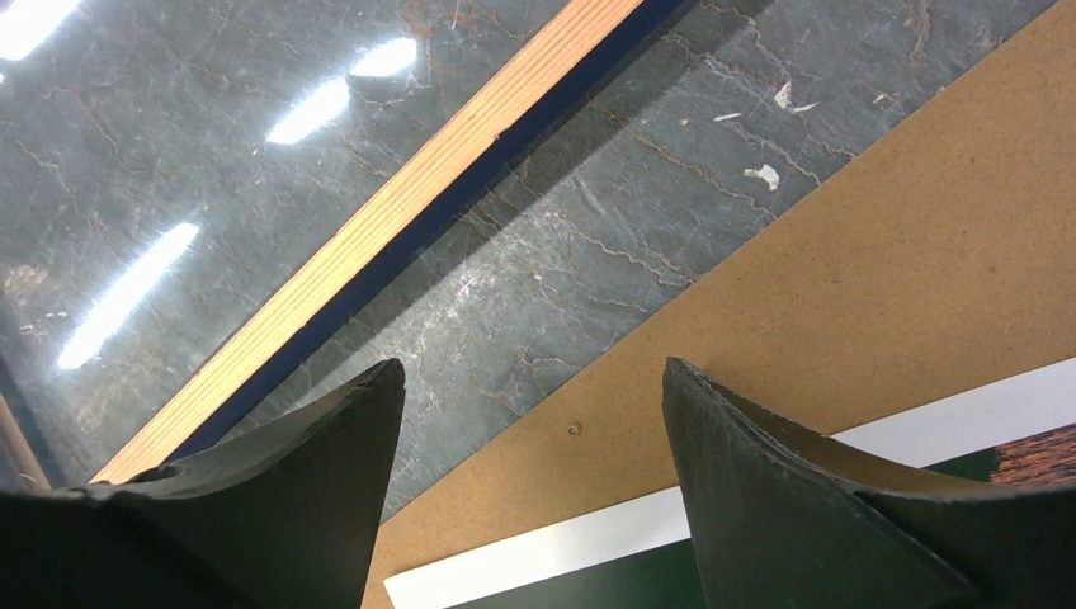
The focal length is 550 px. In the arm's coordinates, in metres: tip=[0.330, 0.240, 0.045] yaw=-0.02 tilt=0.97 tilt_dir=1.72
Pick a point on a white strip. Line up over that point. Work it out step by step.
White strip: pixel (1022, 406)
Going straight down, the gripper lands at: (557, 364)
Gap right in the image ≈ 0.129 m
Gap up in the image ≈ -0.009 m
Image right, in the arm's axes = (cos(yaw), sin(yaw)) = (cos(-0.02), sin(-0.02)) = (1.000, -0.020)
Image up, in the arm's axes = (-sin(yaw), cos(yaw)) = (0.020, 1.000)
Move = gap right × image right + gap up × image up = 0.129 × (1.000, -0.020) + (-0.009) × (0.020, 1.000) = (0.129, -0.012) m
New position = tip + move = (0.330, 0.240) + (0.129, -0.012) = (0.459, 0.228) m
Distance to move = √(0.129² + (-0.012)²) = 0.130 m
Lined up already (within 0.02 m)? 0.130 ≥ 0.02, so no
